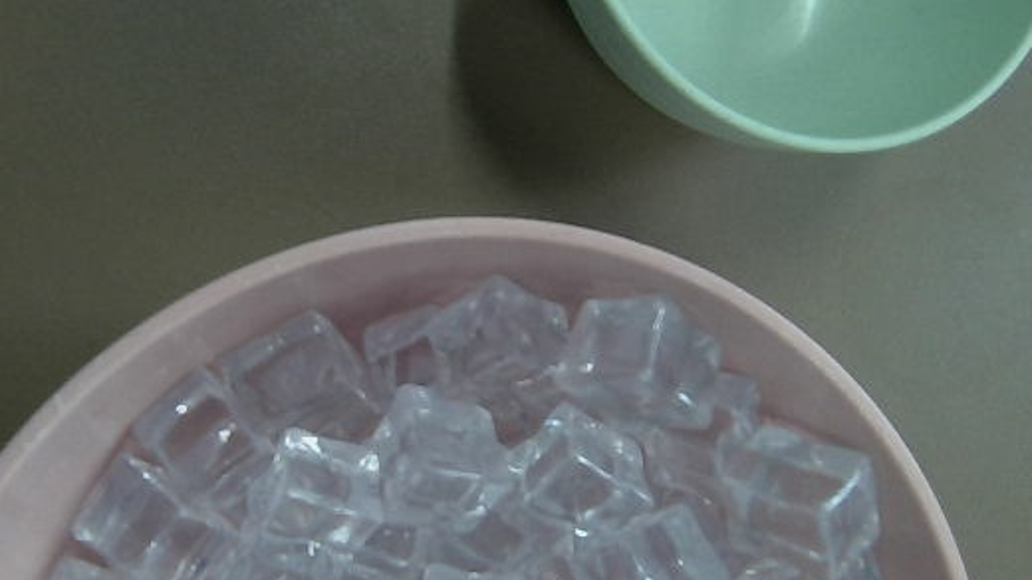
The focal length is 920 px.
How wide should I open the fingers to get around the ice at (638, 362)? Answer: Edge to edge, the ice at (638, 362) spans 2.9cm.
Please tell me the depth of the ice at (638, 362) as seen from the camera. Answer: Relative to the camera, the ice at (638, 362) sits at a depth of 17.8cm.
